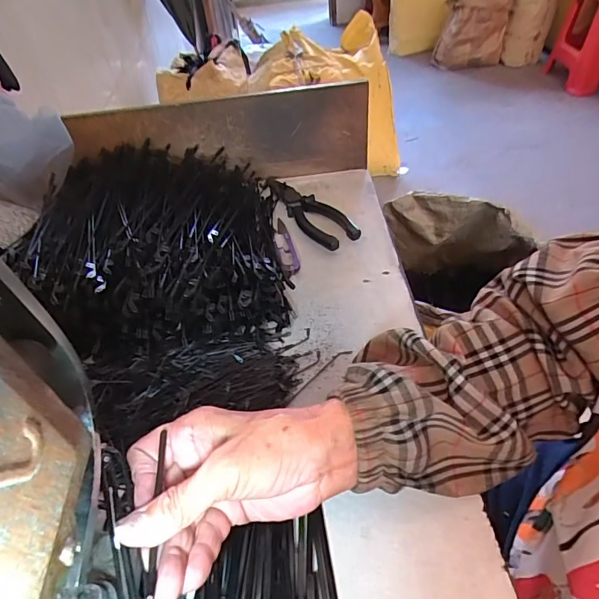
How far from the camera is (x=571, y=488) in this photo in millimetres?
290

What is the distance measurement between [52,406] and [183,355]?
0.716ft

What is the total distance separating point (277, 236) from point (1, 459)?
407 millimetres

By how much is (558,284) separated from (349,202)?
0.307 m

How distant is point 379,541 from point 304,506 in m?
0.063

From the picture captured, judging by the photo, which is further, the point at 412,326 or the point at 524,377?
the point at 412,326

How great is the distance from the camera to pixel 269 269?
428 millimetres

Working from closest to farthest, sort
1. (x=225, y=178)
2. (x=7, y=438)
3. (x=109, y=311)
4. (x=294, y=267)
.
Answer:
(x=7, y=438) → (x=109, y=311) → (x=294, y=267) → (x=225, y=178)

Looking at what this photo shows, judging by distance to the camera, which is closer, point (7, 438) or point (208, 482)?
point (7, 438)

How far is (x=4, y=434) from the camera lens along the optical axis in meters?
0.127

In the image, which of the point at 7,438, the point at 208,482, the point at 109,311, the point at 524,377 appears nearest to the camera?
the point at 7,438

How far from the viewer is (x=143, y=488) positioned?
9.63 inches

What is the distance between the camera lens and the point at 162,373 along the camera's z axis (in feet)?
1.198

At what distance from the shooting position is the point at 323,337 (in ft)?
1.306

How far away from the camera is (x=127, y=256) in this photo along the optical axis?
40.3cm

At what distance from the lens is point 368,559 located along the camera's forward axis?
0.892 feet

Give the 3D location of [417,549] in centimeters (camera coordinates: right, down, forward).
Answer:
(7.4, 15.7, 27.3)

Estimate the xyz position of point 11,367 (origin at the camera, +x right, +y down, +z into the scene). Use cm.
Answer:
(-9.3, 2.2, 14.1)

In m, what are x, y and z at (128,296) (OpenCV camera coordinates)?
(-0.153, -0.002, 0.388)

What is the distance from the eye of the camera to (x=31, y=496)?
13.5 centimetres

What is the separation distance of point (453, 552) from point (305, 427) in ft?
0.417

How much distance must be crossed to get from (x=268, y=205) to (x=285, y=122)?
0.119m

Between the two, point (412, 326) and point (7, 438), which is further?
point (412, 326)
